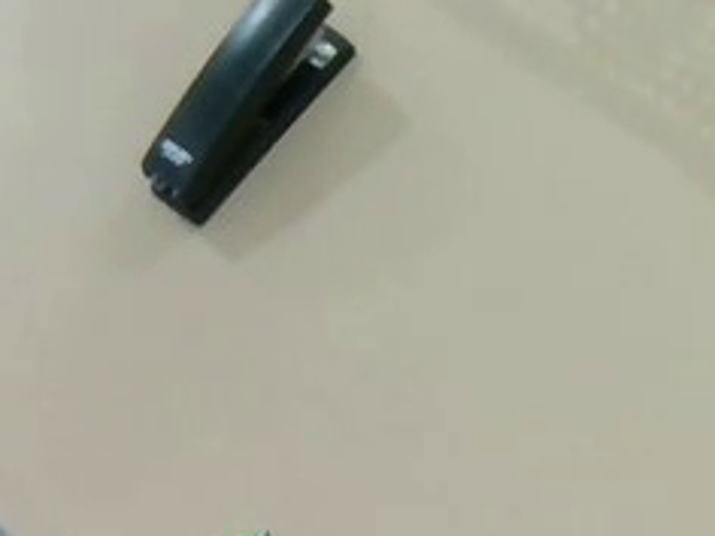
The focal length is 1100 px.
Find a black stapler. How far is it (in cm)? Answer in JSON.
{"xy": [280, 56], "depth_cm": 48.7}
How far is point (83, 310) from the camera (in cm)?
49.1
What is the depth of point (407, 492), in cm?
45.7
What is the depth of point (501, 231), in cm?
50.6
